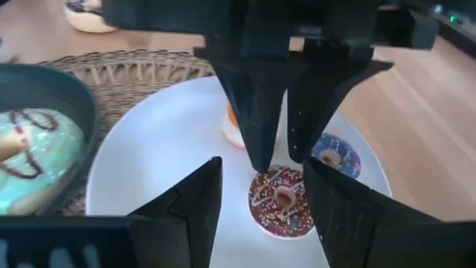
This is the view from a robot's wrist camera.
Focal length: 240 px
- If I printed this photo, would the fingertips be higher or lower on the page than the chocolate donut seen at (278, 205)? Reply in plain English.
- In the photo, the fingertips appear higher than the chocolate donut seen at (278, 205).
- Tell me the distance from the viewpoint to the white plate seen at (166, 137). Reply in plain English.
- Estimated at 19.3 cm.
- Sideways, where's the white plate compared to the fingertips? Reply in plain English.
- Just about 6.9 cm left.
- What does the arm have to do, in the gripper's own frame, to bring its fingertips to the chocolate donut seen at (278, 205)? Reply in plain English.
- It's 1.5 cm right, 4.1 cm down and 3.2 cm forward in the gripper's frame.
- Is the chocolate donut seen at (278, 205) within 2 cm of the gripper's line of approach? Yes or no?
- No
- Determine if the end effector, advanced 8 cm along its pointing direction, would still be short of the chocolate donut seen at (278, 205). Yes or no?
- No
